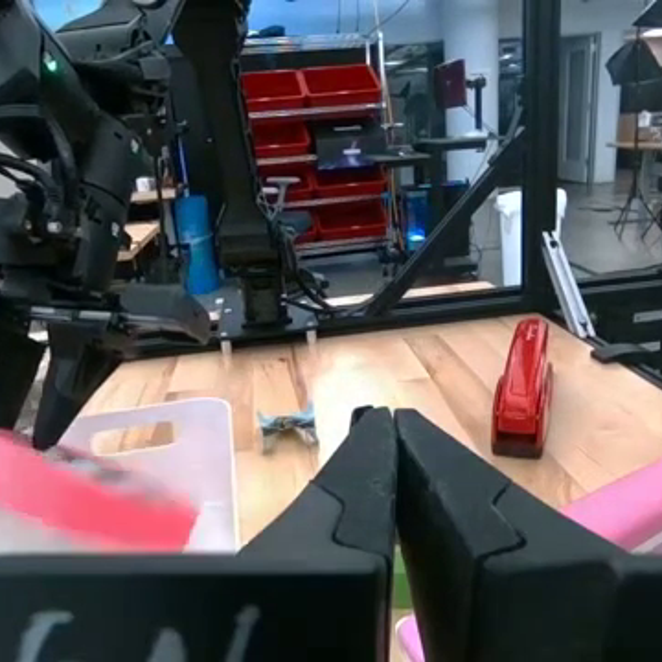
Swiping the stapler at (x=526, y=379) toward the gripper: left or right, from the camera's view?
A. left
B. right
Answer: A
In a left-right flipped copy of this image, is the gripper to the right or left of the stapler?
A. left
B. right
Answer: B
